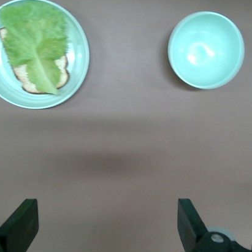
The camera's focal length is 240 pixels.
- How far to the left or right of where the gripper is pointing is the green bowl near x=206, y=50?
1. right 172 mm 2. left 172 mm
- 1
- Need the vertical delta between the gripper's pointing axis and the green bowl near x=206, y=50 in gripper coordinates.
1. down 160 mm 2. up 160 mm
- 2
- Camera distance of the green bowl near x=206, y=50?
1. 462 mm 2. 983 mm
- 1
